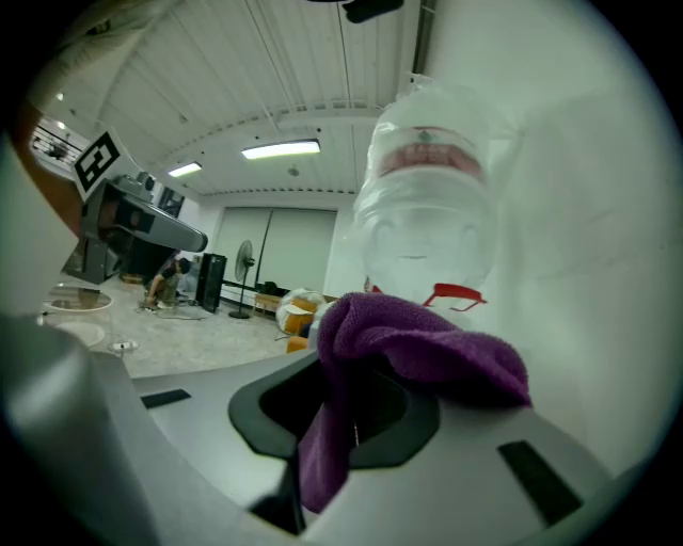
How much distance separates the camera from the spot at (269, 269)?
3.47m.

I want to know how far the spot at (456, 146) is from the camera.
0.18m.

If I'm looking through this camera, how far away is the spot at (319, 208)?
3.38m.

